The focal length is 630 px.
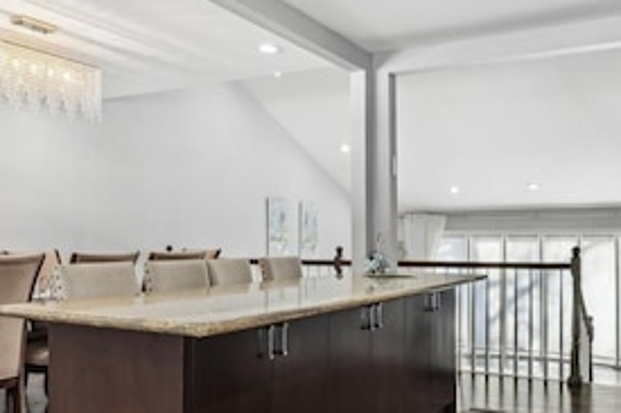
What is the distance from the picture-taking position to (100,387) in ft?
6.78

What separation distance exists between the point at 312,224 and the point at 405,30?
16.7ft

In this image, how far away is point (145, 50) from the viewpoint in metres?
4.94

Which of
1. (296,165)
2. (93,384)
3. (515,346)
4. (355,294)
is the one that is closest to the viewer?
(93,384)

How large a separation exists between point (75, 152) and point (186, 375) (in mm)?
4752

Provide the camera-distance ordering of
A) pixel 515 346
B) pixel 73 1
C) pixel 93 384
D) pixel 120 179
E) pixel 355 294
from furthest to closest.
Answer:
pixel 120 179 → pixel 515 346 → pixel 73 1 → pixel 355 294 → pixel 93 384

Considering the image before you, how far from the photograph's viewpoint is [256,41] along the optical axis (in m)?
4.66

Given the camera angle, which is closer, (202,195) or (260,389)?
(260,389)

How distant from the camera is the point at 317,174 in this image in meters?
9.30

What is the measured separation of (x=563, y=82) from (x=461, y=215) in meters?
4.33

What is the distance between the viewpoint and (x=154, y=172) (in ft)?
22.6

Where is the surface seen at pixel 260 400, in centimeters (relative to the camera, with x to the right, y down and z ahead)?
(-16, 68, 220)

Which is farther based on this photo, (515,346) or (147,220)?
(147,220)

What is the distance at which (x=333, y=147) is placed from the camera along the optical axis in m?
8.74

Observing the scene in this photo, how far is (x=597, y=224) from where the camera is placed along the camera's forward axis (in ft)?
29.2

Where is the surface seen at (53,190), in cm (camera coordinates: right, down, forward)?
(-228, -13, 600)

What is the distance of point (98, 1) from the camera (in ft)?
12.9

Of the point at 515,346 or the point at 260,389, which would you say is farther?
the point at 515,346

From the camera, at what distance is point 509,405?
4.13m

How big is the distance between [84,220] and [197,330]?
4.82m

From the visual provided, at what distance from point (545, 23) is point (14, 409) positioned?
12.9 ft

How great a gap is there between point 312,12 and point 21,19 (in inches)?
71.4

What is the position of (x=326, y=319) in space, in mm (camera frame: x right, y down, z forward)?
(77, 468, 2583)
